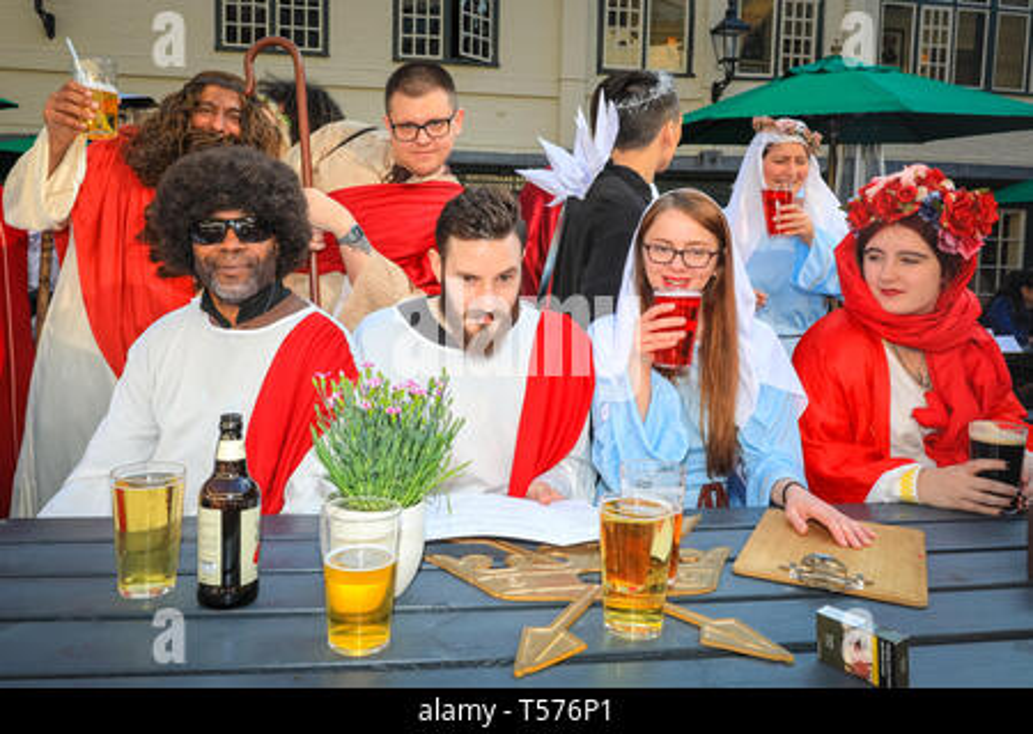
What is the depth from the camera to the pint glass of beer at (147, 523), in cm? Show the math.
Edges: (147, 462), (147, 599)
True span across the view ≈ 24.4 cm
Span in pixels = 599 - 462 = 137 px
Focal length ≈ 810 px
Depth = focal length * true span / span in pixels = 810 * 24.4 / 137 = 144.3 cm
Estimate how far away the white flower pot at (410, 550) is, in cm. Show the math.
Edges: (413, 505), (406, 591)
True span across the view ≈ 15.5 cm
Span in pixels = sqrt((413 - 406)^2 + (591 - 505)^2) = 86 px
Depth = focal length * true span / span in pixels = 810 * 15.5 / 86 = 146.0 cm
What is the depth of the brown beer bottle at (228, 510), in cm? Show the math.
Edges: (231, 412), (227, 610)
True span across the view ≈ 33.6 cm
Span in pixels = sqrt((231 - 227)^2 + (610 - 412)^2) = 198 px
Depth = focal length * true span / span in pixels = 810 * 33.6 / 198 = 137.5 cm
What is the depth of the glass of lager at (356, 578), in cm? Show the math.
Edges: (363, 499), (353, 657)
True span across the view ≈ 24.8 cm
Span in pixels = sqrt((363 - 353)^2 + (657 - 499)^2) = 158 px
Depth = focal length * true span / span in pixels = 810 * 24.8 / 158 = 127.1 cm
